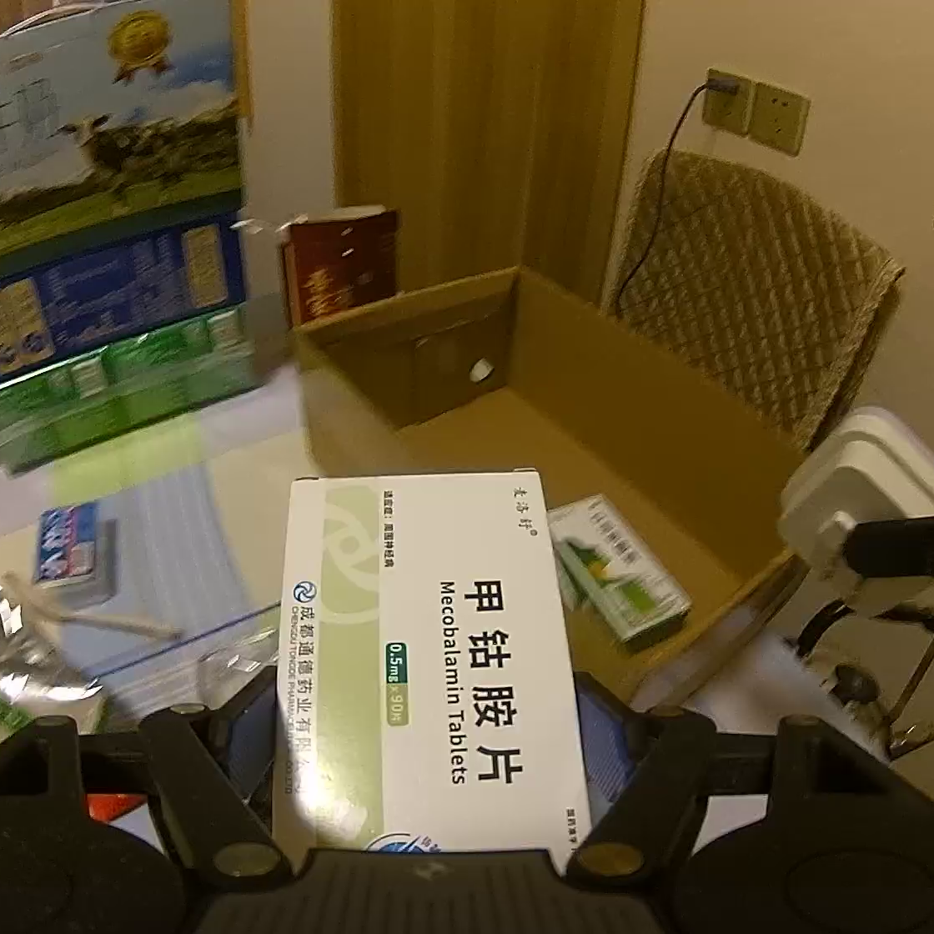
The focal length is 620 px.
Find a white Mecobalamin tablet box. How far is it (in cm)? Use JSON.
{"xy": [433, 635], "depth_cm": 14.3}
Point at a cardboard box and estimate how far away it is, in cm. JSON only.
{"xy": [616, 401], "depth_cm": 46.4}
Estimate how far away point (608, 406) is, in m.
0.48
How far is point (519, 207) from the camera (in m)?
0.81
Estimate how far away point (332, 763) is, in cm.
12.8
